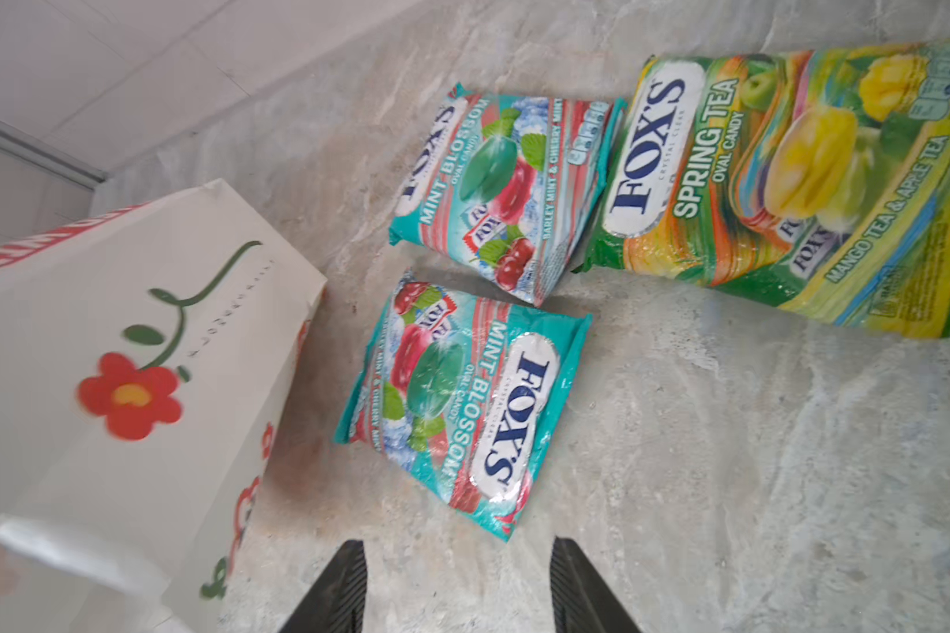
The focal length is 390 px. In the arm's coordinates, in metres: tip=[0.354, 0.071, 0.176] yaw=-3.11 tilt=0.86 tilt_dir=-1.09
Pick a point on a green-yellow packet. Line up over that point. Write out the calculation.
Green-yellow packet: at (790, 177)
Going straight down, the gripper lands at: (574, 502)
Gap right in the picture: about 0.123 m
Gap up in the picture: about 0.145 m
Picture right, in the arm's axes = (cos(yaw), sin(yaw)) = (cos(-3.11), sin(-3.11)) = (-1.000, -0.032)
Picture up, in the arm's axes = (-sin(yaw), cos(yaw)) = (0.032, -1.000)
Move = gap right * picture right + gap up * picture up = 0.123 * (-1.000, -0.032) + 0.145 * (0.032, -1.000) = (-0.118, -0.149) m
Goal = tip + move = (0.354, 0.071) + (-0.118, -0.149) = (0.236, -0.078) m
Distance to move = sqrt((-0.118)^2 + (-0.149)^2) = 0.190 m
Lined up already (within 0.02 m)? 0.190 >= 0.02, so no
